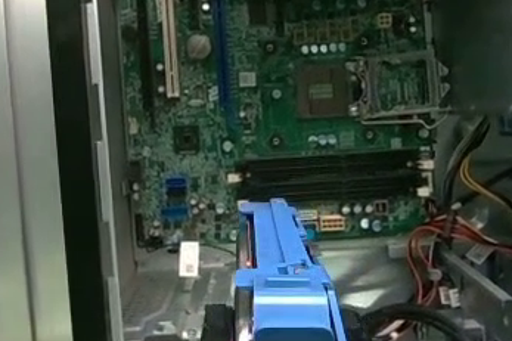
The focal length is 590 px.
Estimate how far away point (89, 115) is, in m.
0.318
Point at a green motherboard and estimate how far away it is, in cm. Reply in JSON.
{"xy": [286, 80], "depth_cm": 46.8}
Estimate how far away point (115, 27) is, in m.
0.469
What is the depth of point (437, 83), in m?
0.439
